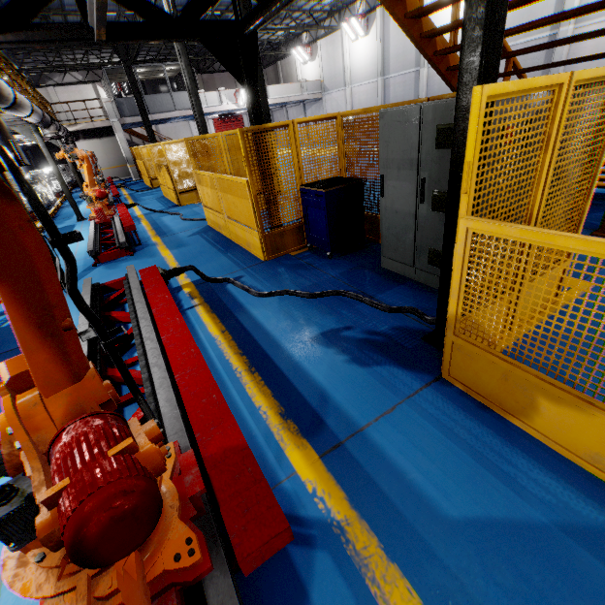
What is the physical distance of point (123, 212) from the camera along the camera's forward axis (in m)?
9.30

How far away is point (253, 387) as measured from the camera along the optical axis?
3126mm

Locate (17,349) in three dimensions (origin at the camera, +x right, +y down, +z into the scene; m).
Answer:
(-4.07, 0.67, 4.46)

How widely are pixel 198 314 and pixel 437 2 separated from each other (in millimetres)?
4946

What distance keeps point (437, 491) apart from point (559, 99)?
2852mm

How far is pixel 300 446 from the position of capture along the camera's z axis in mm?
2481

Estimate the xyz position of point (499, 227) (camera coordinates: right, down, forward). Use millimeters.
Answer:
(1231, -468, 1931)

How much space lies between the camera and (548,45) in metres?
3.65

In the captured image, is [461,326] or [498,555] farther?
[461,326]

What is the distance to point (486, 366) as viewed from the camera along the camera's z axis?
244cm

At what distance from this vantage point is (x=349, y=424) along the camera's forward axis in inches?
102

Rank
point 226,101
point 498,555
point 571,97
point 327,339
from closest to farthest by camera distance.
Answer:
1. point 498,555
2. point 571,97
3. point 327,339
4. point 226,101

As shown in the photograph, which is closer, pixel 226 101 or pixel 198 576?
pixel 198 576

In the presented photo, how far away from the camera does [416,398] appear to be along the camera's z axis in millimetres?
2722

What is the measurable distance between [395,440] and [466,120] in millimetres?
2434

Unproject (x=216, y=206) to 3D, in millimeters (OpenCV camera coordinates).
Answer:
(-2112, -2348, 7670)

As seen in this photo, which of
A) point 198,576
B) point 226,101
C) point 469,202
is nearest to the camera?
point 198,576

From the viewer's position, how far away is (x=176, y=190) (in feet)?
39.2

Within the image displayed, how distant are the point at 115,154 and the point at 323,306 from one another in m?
30.1

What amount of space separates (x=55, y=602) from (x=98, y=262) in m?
7.38

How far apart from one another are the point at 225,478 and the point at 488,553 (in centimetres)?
154

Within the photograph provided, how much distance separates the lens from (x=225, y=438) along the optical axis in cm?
192

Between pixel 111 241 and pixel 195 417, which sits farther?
pixel 111 241
